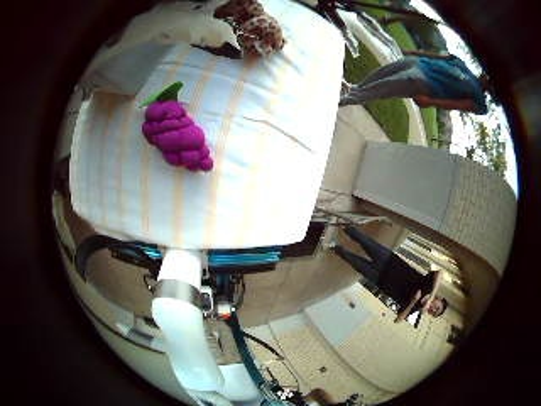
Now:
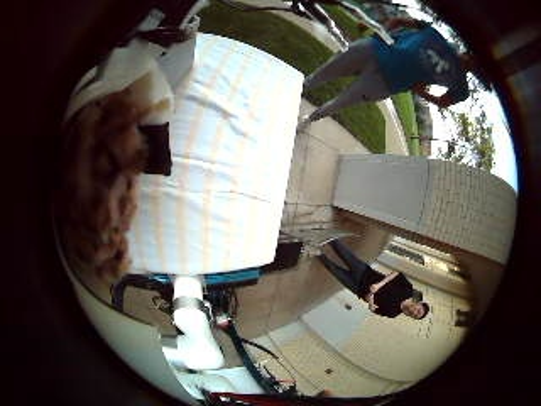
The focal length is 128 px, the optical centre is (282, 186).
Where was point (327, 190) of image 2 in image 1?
[349, 177]
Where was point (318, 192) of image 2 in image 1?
[340, 178]
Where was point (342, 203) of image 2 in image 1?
[363, 193]
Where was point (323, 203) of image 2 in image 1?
[344, 191]
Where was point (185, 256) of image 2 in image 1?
[181, 214]
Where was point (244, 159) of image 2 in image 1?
[285, 87]
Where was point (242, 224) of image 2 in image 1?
[273, 174]
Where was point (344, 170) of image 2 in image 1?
[368, 158]
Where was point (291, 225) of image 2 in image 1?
hidden
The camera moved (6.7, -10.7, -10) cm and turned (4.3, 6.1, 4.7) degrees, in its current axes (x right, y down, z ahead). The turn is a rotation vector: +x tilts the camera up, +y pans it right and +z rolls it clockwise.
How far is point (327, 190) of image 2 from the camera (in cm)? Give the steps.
In image 1: (349, 177)
Lens distortion: small
With the camera's turn undone = (349, 177) rotated by (-4.3, -6.1, -4.7) degrees = (332, 182)
Parallax in y = 182 - 190 = -8 px, too small to triangulate
Depth by eye ≈ 168.0 cm
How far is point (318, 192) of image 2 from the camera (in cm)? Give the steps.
In image 1: (340, 178)
Lens distortion: small
With the camera's turn undone = (340, 178) rotated by (-4.3, -6.1, -4.7) degrees = (324, 184)
Parallax in y = 184 - 192 = -8 px, too small to triangulate
Depth by eye ≈ 159.8 cm
